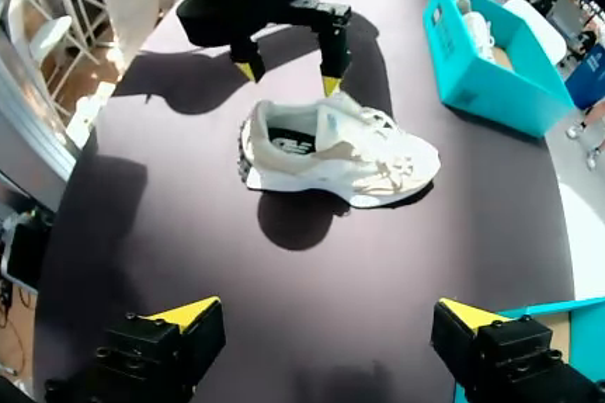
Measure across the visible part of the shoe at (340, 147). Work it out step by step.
True size ~ 12.8 cm
Edges: (333, 193), (349, 97)
Size in the image = sqrt((349 - 333)**2 + (193 - 97)**2) = 97 px
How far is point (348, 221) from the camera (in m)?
0.41
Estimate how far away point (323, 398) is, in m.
0.31
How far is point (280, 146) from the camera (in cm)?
39.2
